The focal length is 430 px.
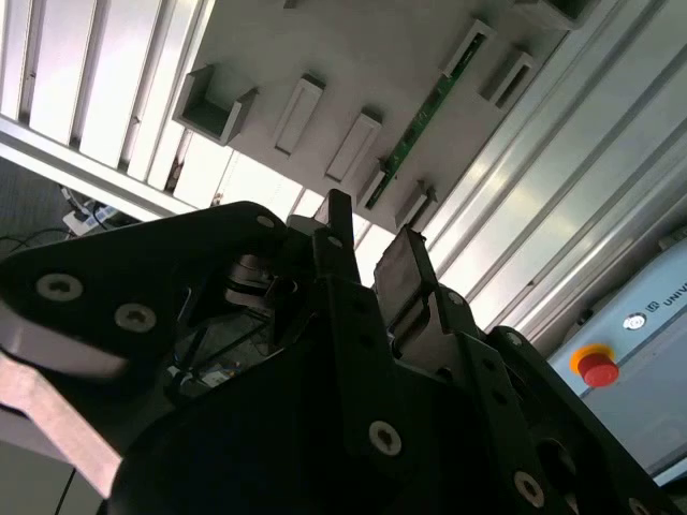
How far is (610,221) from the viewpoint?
0.34m

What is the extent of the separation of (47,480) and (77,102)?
1.44m

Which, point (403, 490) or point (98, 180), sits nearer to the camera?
point (403, 490)

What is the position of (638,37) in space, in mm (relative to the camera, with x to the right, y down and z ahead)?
(194, -142, 276)

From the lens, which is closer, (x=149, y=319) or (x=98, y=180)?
(x=149, y=319)

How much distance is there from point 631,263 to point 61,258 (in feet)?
1.36

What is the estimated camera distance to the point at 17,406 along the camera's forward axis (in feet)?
0.23

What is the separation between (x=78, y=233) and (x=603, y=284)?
4.653 feet

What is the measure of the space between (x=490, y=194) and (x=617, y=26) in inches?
5.32

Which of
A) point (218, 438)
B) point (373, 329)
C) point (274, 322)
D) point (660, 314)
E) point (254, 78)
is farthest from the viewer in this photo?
point (660, 314)

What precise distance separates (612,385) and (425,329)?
36.7 centimetres

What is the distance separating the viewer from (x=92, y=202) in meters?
1.28

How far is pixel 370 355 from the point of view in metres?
0.08

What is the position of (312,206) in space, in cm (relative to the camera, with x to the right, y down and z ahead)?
(-2.4, -4.0, 35.5)

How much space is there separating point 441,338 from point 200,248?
63 mm

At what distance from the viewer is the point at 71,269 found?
0.07m

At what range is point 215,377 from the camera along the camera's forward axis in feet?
5.35

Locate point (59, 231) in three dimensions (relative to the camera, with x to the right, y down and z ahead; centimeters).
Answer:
(-91.1, -7.4, 135.8)

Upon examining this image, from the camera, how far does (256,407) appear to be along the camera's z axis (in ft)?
0.23

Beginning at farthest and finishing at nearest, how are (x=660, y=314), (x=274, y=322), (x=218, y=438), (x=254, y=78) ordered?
1. (x=660, y=314)
2. (x=254, y=78)
3. (x=274, y=322)
4. (x=218, y=438)

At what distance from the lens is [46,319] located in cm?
6.3

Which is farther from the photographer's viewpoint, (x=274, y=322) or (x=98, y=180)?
(x=98, y=180)

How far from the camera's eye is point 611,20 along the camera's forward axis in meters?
0.27
